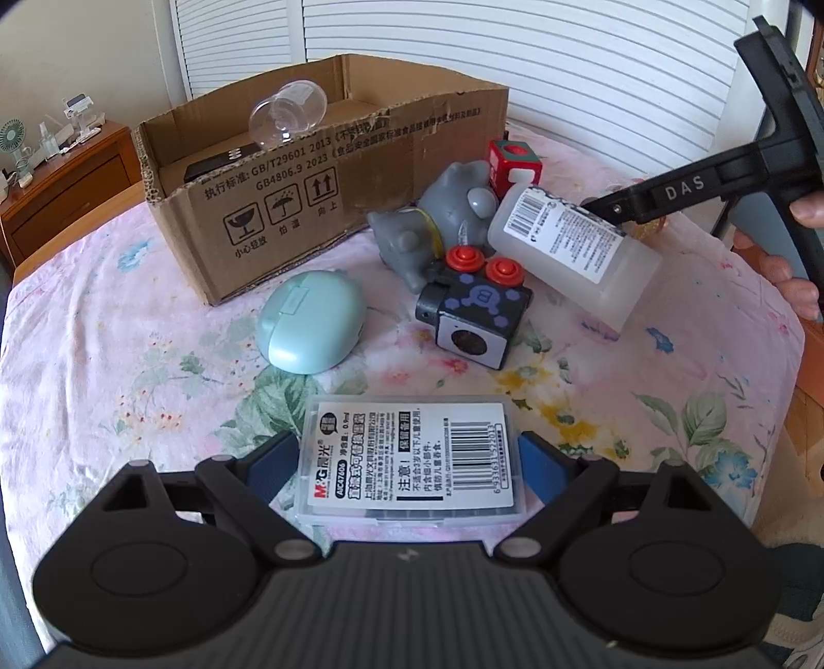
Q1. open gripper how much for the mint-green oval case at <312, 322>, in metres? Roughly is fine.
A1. 0.05 metres.

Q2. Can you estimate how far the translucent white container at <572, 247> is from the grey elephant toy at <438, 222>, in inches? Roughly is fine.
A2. 3 inches.

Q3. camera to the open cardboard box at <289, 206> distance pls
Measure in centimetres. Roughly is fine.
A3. 19 centimetres.

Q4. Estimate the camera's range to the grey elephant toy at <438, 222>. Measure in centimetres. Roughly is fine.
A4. 19 centimetres.

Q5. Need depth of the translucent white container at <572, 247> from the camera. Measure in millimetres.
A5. 162 millimetres.

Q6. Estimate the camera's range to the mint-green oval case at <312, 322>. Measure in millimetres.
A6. 170 millimetres.

